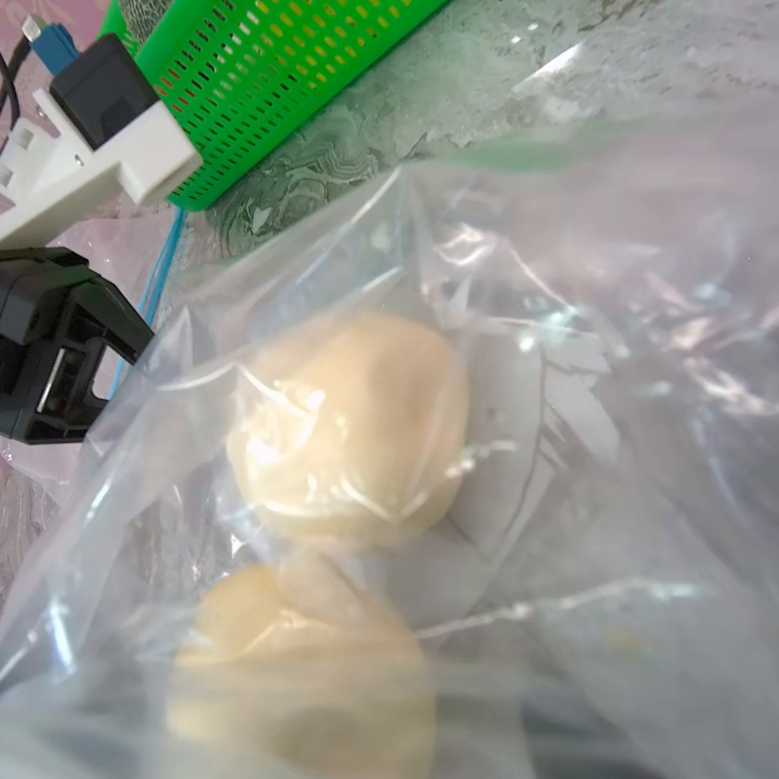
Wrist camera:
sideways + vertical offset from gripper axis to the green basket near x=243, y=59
48 millimeters left, then 132 millimeters up

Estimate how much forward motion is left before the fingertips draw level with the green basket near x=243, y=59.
251 millimeters

